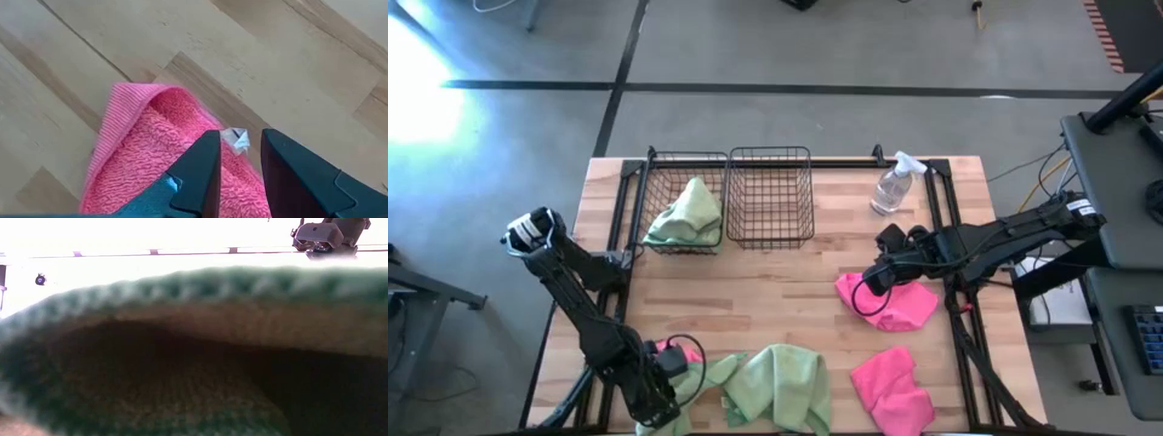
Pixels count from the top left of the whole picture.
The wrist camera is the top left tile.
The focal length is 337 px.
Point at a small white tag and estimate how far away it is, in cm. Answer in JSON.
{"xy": [237, 138], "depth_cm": 22.9}
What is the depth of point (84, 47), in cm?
26.2
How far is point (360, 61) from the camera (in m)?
0.256
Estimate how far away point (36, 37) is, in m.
0.264
